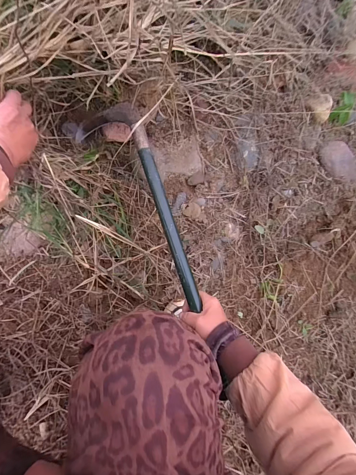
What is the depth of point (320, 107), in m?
0.607
